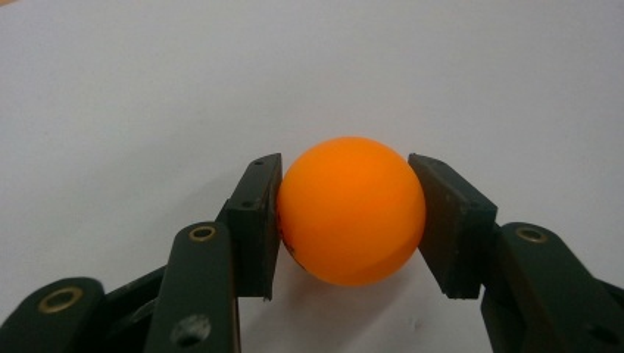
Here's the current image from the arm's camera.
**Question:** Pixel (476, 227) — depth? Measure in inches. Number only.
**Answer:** 2.8

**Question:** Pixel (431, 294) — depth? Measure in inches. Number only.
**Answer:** 4.3

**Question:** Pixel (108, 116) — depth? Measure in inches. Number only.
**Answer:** 5.6

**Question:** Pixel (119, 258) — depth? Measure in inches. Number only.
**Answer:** 4.4

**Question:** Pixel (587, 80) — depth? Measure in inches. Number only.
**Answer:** 6.6

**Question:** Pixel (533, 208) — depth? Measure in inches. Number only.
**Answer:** 5.1

